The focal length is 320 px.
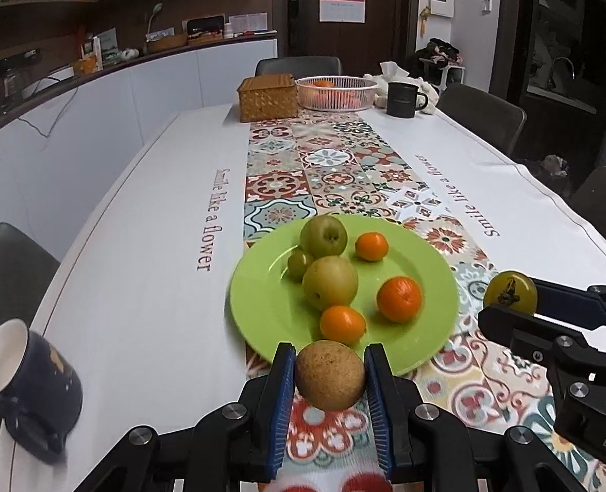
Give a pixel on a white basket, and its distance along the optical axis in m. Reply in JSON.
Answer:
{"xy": [336, 92], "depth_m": 0.815}

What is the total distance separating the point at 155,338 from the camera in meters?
0.28

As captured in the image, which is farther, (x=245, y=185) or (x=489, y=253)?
(x=245, y=185)

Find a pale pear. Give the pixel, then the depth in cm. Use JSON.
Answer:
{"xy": [330, 282], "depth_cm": 26.2}

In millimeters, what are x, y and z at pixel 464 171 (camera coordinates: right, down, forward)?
(304, -149, 539)

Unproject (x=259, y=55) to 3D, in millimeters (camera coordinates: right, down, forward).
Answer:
(-269, -1107, 1595)

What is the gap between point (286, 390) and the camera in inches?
3.80

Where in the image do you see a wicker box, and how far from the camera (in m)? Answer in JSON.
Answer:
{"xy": [268, 98], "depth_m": 0.771}

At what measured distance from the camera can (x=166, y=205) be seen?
1.557 feet

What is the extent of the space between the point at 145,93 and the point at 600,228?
6.934 ft

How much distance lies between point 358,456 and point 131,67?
6.748 feet

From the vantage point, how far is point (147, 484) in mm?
50

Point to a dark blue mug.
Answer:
(27, 381)

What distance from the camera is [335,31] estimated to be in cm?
191.2

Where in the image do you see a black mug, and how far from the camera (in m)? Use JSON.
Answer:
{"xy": [402, 99], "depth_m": 0.784}

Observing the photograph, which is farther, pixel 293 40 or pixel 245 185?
pixel 293 40

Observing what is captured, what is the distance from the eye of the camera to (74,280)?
0.35 metres

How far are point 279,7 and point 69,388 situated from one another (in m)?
2.21

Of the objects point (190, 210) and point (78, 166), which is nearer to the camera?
point (190, 210)

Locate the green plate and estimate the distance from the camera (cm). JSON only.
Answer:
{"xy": [262, 293], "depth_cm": 29.6}

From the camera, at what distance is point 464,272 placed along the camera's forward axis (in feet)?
1.07

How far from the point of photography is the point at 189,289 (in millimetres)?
326

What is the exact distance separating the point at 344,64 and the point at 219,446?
2492 millimetres
